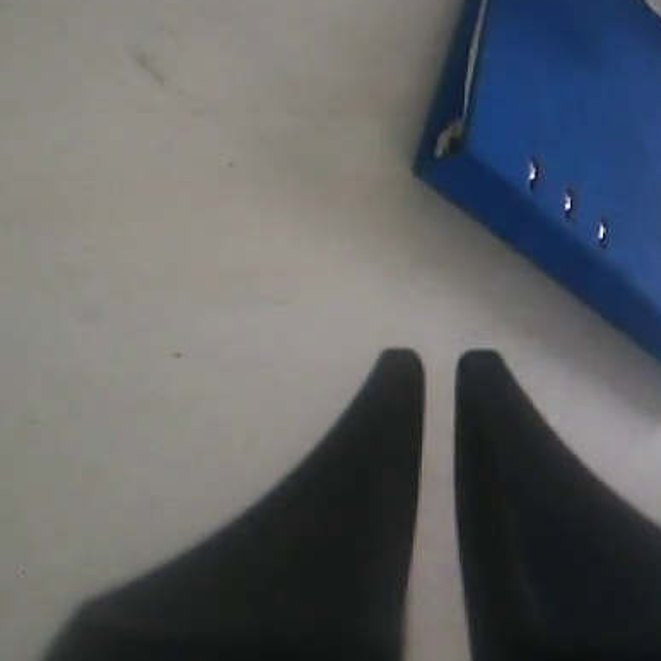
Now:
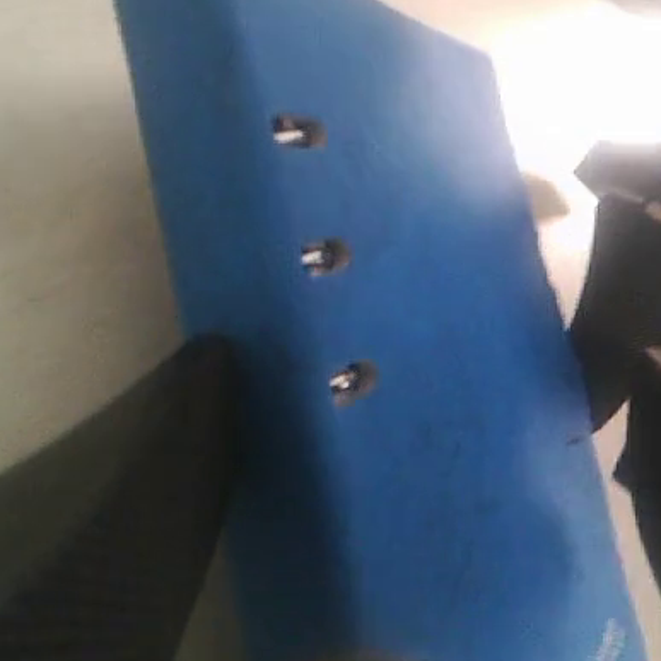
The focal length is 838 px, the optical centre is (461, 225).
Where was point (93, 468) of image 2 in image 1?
on the gripper
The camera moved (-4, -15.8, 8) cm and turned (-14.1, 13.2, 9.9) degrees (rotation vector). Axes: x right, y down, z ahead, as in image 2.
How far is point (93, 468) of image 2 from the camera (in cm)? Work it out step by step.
Same point in image 1: it moves with the camera, so can't triangulate
Depth by eye: about 8.5 cm
